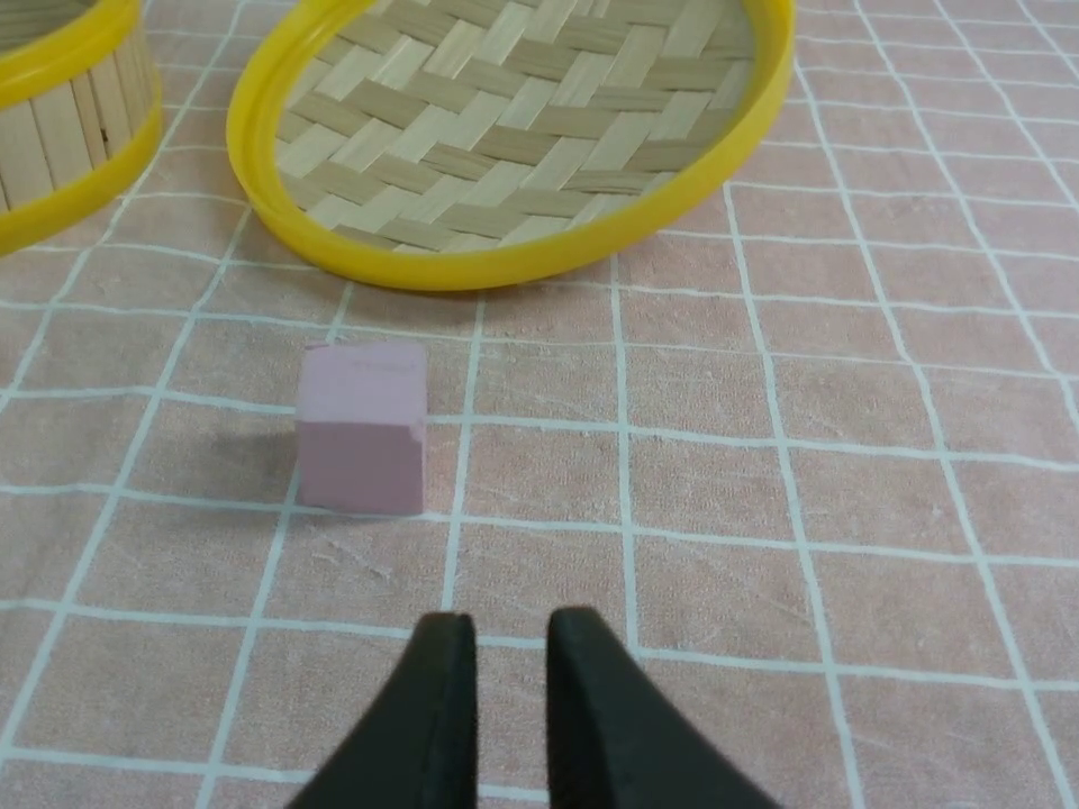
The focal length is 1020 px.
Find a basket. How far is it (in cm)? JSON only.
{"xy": [472, 138], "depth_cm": 43.2}
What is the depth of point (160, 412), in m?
0.33
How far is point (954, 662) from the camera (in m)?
0.26
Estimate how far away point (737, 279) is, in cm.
38.7
